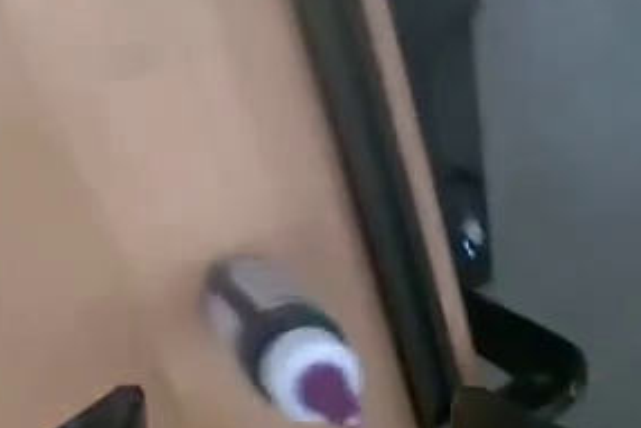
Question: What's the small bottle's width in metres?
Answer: Close to 0.032 m.

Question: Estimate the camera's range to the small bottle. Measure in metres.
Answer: Somewhere near 0.218 m.

